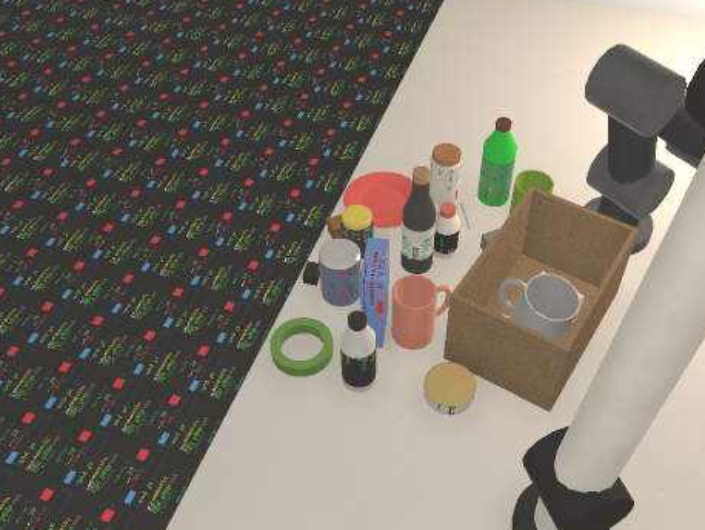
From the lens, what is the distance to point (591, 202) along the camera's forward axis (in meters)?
1.58

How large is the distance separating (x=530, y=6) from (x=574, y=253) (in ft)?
3.14

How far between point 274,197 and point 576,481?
1.93 meters

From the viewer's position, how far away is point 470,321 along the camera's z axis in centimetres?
127.3

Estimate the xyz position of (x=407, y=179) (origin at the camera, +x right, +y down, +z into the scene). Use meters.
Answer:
(0.114, -0.178, 1.672)

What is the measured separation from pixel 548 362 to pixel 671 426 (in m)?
0.25

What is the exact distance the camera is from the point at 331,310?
1.46 meters

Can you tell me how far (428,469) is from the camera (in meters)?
1.25

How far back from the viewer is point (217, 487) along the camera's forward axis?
1.24 metres

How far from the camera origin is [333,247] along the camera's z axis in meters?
1.42

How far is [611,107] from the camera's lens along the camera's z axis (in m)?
1.26

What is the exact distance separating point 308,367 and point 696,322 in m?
0.72

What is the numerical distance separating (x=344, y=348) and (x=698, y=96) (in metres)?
0.74

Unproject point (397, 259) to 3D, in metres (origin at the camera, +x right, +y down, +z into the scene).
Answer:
(0.087, -0.010, 1.542)

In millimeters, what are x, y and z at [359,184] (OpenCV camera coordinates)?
(15, -168, 1668)

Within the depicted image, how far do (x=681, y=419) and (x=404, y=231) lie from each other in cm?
56.4

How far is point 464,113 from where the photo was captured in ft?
6.03

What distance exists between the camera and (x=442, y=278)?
150.8 cm
